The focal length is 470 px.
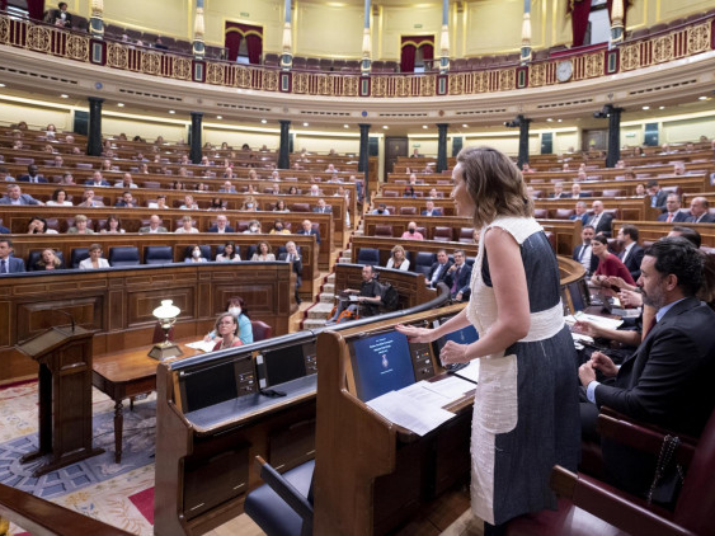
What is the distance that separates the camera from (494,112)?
12.4m

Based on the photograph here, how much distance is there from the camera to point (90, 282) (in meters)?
4.35

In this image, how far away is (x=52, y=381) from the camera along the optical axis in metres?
2.76

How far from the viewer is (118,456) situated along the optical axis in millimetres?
2818

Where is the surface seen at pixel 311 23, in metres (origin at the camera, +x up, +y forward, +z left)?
(8.01, 15.42, 1.51)

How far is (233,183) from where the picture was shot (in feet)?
30.6

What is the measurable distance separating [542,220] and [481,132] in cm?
980

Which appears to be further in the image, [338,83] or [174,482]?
[338,83]

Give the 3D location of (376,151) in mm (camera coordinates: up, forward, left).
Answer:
(3929, 15962, -634)

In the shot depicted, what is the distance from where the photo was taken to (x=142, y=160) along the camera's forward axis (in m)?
10.2

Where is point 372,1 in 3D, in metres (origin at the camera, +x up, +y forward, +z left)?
(8.62, 15.29, -0.48)

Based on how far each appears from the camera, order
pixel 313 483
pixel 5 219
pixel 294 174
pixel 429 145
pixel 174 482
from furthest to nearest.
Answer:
pixel 429 145
pixel 294 174
pixel 5 219
pixel 174 482
pixel 313 483

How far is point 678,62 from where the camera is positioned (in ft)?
31.3

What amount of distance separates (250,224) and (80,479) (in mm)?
4708

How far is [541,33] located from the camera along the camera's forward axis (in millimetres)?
14314

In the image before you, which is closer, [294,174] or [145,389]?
[145,389]

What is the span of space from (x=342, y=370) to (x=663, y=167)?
8.89 m

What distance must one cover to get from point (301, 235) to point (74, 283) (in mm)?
3046

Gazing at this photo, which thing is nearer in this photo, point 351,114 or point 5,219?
point 5,219

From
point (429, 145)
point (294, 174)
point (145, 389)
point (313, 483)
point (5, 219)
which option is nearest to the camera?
point (313, 483)

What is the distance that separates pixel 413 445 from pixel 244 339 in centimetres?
196

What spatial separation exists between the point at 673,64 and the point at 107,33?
1386 cm

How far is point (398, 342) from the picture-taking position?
5.38 feet
